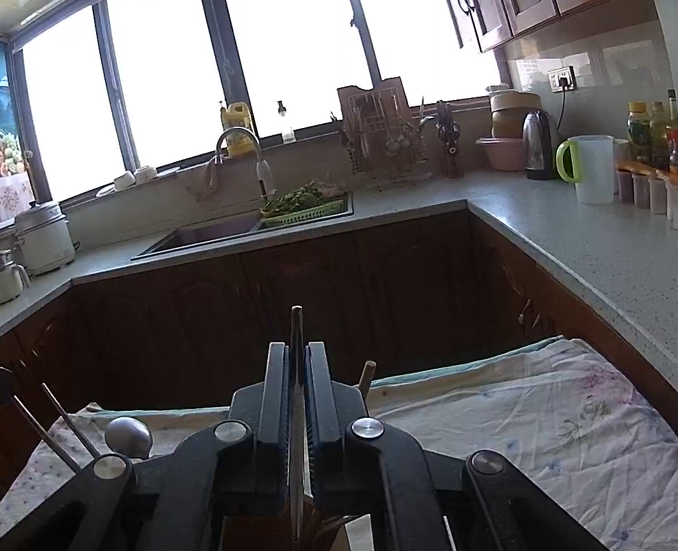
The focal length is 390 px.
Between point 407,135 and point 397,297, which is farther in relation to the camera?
point 407,135

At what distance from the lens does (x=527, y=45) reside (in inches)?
52.70

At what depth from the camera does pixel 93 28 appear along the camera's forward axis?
5.000 ft

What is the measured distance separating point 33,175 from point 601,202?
2.656m

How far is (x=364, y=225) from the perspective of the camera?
1149 millimetres

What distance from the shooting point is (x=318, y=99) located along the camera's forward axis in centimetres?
169.5

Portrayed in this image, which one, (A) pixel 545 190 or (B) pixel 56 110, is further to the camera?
(B) pixel 56 110

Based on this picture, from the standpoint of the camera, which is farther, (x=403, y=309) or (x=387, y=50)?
(x=387, y=50)

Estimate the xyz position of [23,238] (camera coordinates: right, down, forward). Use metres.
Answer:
(-1.409, -0.147, 1.339)

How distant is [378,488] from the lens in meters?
0.069

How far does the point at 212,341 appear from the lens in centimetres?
130.6

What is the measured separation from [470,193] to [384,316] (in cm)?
47.3

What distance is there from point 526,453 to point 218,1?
2.073 m

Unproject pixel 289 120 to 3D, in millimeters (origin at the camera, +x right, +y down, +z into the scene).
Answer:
(-221, -723, 1720)

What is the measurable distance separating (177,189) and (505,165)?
1.414m

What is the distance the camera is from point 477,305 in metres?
1.203

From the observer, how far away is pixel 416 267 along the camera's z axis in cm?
119.1

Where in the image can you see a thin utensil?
(296, 325)
